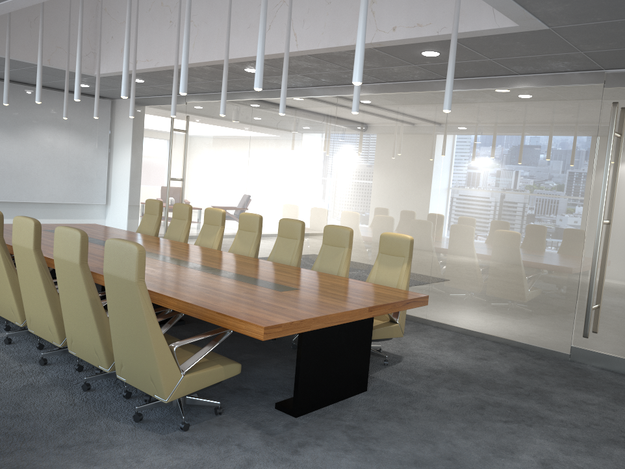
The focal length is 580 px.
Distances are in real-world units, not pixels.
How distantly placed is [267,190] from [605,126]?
5.63 m

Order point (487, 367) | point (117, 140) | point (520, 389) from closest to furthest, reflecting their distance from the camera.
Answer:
point (520, 389), point (487, 367), point (117, 140)

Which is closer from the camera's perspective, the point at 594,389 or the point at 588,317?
the point at 594,389

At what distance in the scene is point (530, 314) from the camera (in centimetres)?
740

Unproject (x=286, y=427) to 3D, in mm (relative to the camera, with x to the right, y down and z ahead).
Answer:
(-201, 1506, 4509)

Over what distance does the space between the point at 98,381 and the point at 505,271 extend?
5161mm

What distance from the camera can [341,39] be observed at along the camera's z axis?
6.59m

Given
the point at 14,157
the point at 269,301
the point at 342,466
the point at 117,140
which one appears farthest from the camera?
the point at 117,140

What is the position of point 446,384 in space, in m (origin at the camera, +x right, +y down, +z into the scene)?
(1.35, 1.51, 5.84)

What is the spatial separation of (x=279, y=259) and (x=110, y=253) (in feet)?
12.3

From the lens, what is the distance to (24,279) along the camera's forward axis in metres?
5.24

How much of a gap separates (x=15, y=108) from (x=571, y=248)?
11.0m

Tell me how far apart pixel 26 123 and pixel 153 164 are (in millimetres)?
2743

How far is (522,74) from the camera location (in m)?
7.36

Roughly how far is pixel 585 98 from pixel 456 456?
188 inches

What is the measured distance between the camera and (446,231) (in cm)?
815

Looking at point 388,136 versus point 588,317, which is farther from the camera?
point 388,136

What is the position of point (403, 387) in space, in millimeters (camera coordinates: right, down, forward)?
(891, 1494, 5640)

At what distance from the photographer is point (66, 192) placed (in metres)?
13.1

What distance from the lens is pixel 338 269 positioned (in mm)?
7057

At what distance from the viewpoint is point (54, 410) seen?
14.6ft

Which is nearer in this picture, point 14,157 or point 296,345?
point 296,345

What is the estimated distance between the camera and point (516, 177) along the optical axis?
749cm
